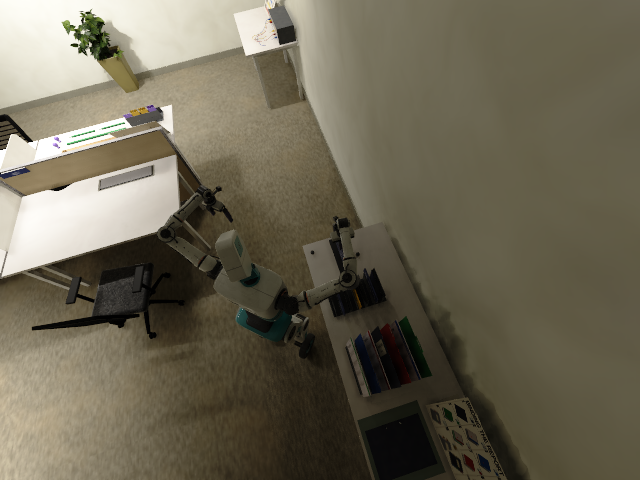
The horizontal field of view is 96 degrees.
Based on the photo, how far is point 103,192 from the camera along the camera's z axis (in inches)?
99.74

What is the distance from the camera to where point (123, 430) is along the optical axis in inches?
91.65

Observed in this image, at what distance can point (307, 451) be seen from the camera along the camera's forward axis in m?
2.156

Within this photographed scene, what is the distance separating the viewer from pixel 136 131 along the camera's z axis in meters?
2.654

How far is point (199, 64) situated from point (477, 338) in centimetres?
537.9

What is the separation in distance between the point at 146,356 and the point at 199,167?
2196 millimetres

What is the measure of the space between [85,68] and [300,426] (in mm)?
5569

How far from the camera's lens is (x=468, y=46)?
2.735 ft

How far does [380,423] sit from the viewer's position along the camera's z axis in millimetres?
1567

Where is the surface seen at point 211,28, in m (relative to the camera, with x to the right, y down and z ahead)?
(-1.614, -3.146, 4.295)

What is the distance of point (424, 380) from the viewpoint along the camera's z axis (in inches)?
64.78

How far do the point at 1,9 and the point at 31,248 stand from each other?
349.6 cm

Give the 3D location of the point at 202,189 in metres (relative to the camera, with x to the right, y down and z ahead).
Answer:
(-0.640, -0.275, 1.573)

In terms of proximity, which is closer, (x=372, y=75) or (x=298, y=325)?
(x=372, y=75)

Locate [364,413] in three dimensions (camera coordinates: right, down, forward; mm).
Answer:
(246, 960, 1597)

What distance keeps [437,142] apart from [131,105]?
4840mm

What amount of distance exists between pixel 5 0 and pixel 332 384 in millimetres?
5726

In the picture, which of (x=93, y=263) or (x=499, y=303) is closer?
(x=499, y=303)

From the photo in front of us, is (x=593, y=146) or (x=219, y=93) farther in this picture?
(x=219, y=93)

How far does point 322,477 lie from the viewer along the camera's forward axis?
2077 mm

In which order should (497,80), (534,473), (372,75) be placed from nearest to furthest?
1. (497,80)
2. (534,473)
3. (372,75)

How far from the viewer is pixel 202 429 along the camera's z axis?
7.488 ft

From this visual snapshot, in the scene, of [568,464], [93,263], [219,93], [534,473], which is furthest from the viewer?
[219,93]
